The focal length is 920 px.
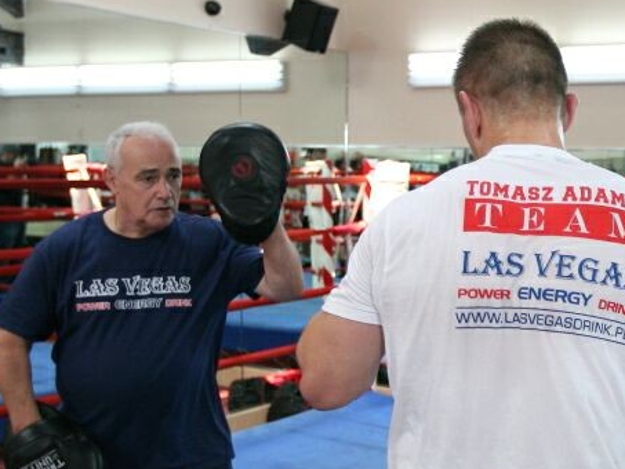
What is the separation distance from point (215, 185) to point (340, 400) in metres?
0.85

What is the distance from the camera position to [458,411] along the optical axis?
1149 mm

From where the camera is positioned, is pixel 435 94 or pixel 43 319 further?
pixel 435 94

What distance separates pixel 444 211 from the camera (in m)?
1.15

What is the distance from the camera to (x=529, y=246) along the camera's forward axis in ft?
3.72

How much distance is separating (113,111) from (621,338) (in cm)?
407

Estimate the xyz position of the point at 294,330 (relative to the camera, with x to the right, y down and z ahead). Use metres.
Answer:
(-0.11, 0.60, 5.74)

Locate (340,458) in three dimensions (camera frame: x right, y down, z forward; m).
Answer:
(0.11, 0.86, 3.52)

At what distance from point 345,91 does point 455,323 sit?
202 inches

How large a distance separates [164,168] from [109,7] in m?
2.57

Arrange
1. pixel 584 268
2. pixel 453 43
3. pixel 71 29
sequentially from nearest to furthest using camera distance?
pixel 584 268 < pixel 71 29 < pixel 453 43

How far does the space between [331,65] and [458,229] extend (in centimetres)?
504

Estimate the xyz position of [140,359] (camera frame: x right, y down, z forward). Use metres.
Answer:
(-0.37, 0.27, 2.00)

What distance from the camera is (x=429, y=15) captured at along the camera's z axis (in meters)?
5.78

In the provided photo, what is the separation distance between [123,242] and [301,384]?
91cm

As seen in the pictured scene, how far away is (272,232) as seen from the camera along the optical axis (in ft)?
6.39

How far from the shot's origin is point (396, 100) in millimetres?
5970

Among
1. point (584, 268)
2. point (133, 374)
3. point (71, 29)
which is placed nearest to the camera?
point (584, 268)

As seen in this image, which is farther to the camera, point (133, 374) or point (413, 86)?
point (413, 86)

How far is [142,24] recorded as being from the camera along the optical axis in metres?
4.73

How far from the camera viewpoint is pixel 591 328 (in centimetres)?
113

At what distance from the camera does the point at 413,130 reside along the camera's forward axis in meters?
5.92

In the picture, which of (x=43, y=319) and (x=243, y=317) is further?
(x=243, y=317)
